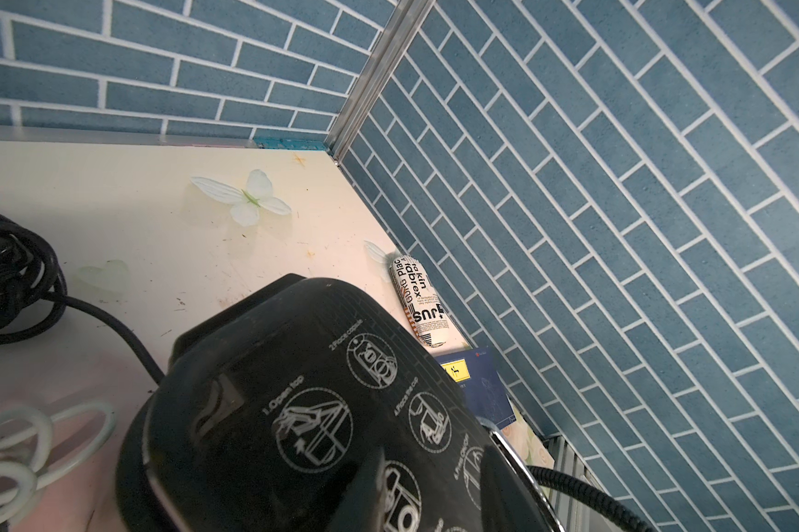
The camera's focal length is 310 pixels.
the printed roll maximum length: 6.1 inches
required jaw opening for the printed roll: 2.5 inches
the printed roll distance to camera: 19.5 inches
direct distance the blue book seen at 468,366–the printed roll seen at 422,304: 5.1 inches
